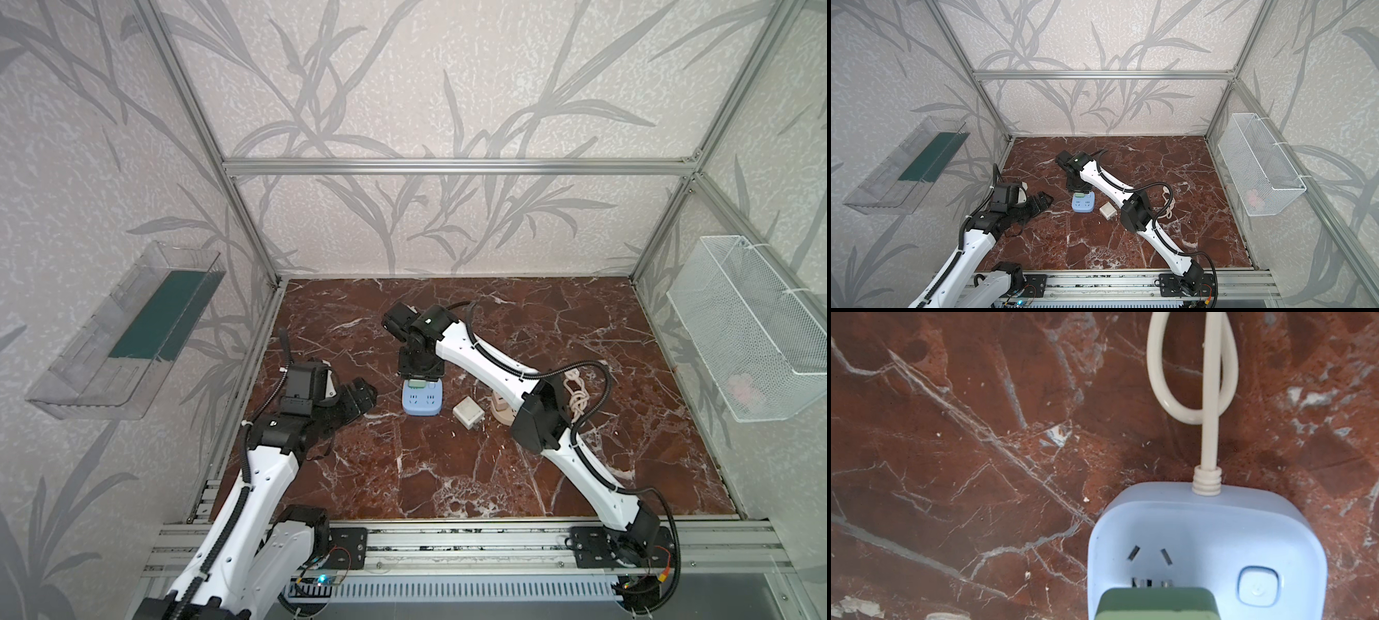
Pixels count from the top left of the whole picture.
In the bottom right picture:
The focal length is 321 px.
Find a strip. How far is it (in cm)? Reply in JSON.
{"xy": [1227, 536], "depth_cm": 12.5}
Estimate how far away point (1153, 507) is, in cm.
12.7
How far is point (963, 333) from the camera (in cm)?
15.0
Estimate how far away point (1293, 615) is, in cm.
13.0
